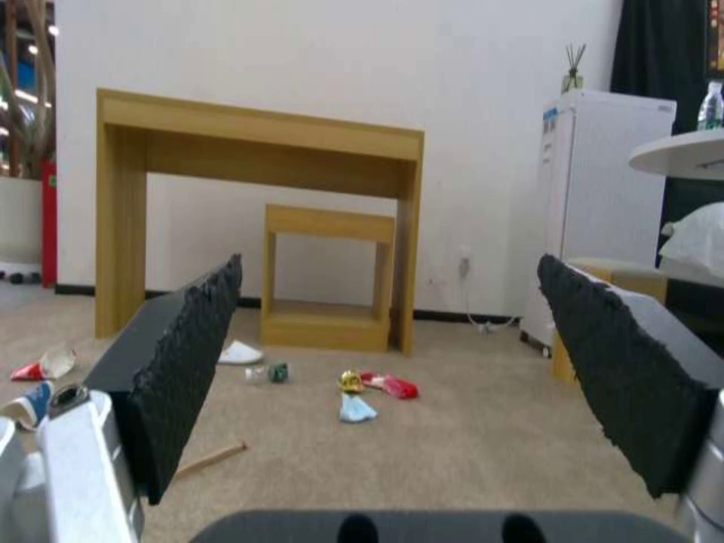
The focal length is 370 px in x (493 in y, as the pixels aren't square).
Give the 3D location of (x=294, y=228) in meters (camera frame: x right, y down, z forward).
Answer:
(-0.289, -0.133, 1.593)

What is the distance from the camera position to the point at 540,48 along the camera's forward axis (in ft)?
7.469

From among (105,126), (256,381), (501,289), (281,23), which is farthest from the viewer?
(501,289)

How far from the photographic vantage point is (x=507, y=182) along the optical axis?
7.587 feet

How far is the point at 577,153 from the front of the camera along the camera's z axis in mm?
1732

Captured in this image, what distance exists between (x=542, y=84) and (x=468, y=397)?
5.724 ft

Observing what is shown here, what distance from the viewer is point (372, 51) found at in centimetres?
215.0

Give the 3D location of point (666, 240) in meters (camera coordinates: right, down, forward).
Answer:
(2.010, -0.143, 2.362)

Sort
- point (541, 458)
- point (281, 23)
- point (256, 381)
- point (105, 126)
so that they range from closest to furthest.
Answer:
point (541, 458), point (256, 381), point (105, 126), point (281, 23)

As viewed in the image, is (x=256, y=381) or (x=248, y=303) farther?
(x=248, y=303)

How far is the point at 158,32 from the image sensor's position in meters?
2.003

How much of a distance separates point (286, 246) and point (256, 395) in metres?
1.074

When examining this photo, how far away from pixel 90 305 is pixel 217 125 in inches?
42.08

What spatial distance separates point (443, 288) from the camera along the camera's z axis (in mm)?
2306

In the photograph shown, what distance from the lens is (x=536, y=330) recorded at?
6.321 ft

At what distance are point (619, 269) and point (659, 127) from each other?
726mm

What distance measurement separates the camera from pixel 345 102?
2152mm

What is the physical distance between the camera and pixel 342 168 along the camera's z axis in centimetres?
184.9

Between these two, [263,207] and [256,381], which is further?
[263,207]

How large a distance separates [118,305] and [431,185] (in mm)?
1715

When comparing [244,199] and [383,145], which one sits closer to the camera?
[383,145]

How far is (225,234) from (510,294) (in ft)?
5.901

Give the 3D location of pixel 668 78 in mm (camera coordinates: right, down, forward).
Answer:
(2007, -933, 2344)
